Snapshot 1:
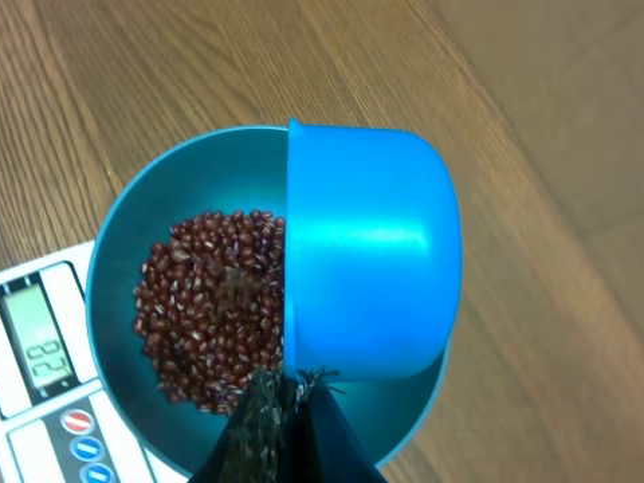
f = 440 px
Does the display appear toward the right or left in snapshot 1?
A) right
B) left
B
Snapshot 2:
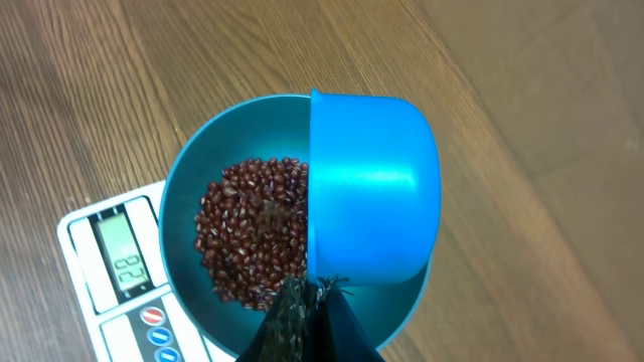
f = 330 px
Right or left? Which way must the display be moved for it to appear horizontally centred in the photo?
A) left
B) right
B
